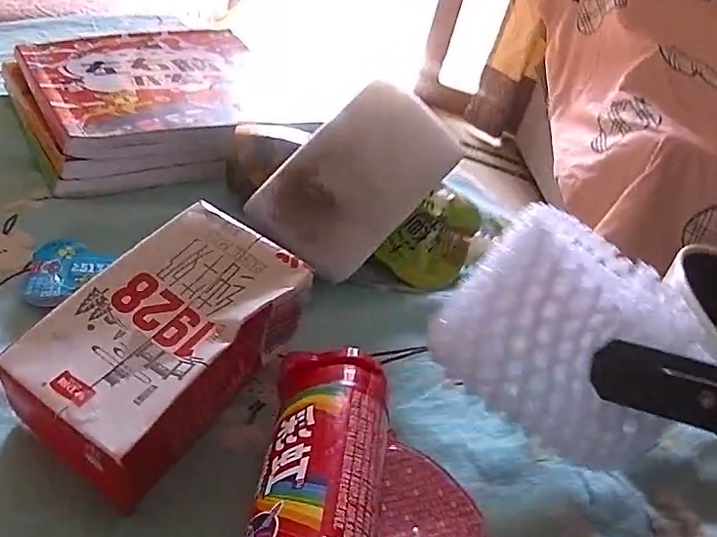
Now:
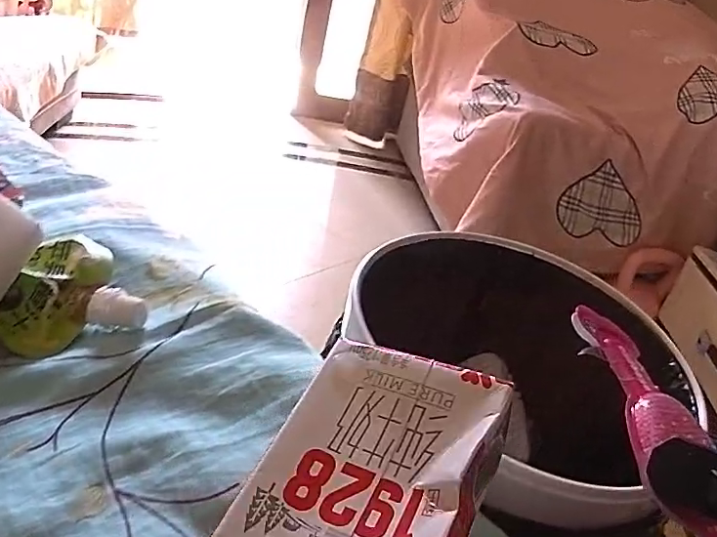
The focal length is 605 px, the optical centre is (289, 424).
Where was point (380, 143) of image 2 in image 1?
[498, 140]
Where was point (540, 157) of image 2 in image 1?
[677, 181]
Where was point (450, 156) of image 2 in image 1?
[588, 165]
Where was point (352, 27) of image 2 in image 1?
[482, 24]
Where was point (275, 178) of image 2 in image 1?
hidden
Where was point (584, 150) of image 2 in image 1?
[716, 181]
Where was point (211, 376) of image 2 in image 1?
hidden
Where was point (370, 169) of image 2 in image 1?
[490, 165]
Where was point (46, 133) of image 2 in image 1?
hidden
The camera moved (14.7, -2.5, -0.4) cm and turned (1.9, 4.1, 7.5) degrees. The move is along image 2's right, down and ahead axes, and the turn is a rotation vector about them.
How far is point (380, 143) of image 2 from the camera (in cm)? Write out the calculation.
In image 1: (498, 140)
Lens distortion: too large to triangulate
Depth: about 194.3 cm
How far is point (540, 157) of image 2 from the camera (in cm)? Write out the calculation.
In image 1: (677, 181)
Lens distortion: too large to triangulate
Depth: about 102.9 cm
